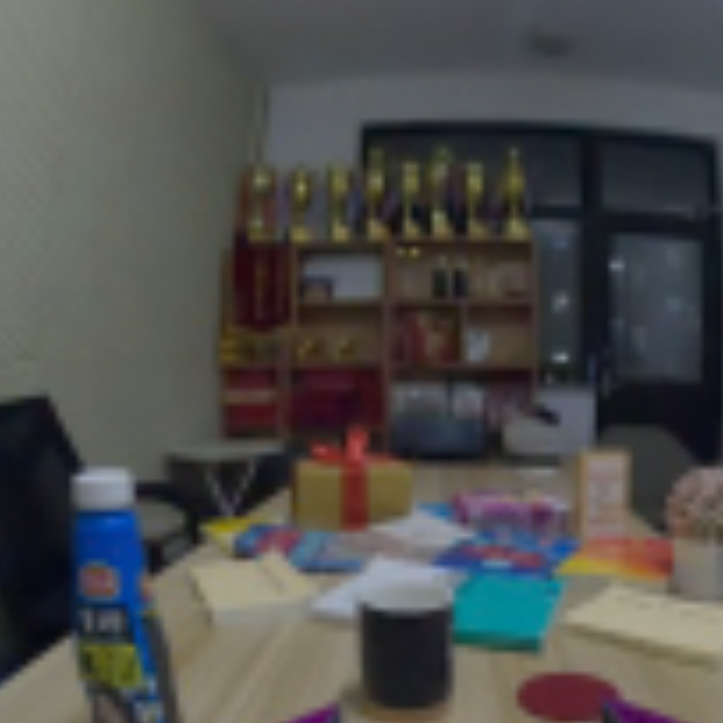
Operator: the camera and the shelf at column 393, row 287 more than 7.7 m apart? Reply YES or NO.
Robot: NO
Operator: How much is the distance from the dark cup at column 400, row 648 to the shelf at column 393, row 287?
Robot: approximately 3.20 m
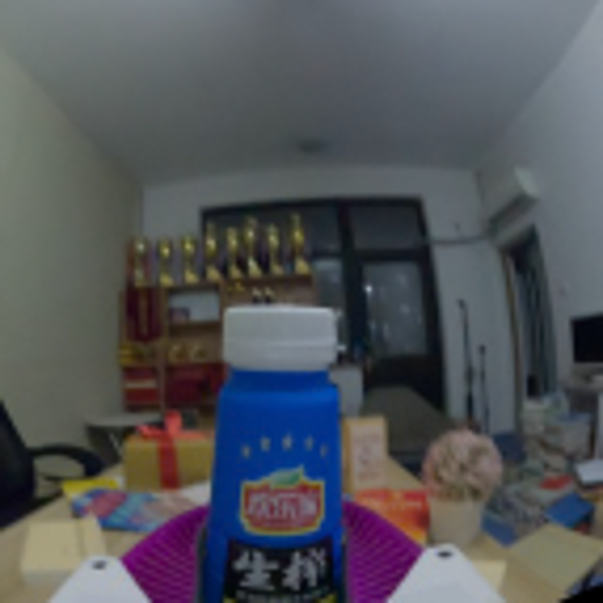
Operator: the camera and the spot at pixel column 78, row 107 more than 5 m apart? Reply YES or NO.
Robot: NO
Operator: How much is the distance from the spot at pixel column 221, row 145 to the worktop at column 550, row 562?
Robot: approximately 3.62 m
